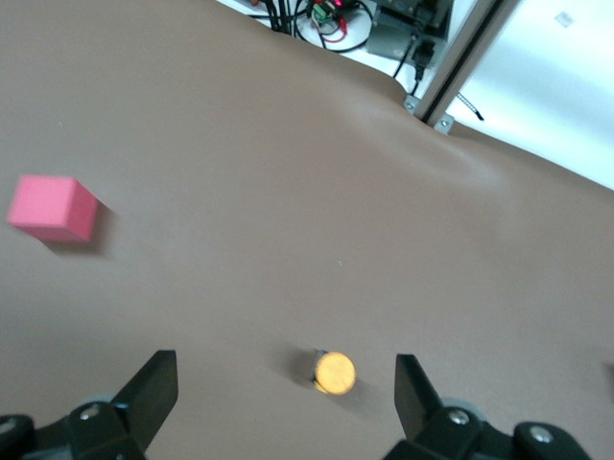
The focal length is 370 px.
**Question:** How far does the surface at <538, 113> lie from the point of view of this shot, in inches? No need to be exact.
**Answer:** It's about 23 in away.

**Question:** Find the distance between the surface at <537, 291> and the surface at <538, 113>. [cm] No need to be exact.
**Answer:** About 30 cm.

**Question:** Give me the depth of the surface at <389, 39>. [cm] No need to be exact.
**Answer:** 58 cm from the camera.

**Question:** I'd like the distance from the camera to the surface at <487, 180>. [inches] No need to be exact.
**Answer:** Approximately 21 in.

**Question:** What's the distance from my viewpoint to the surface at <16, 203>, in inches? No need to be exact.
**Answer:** It's 16 in away.

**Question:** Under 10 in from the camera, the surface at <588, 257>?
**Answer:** no

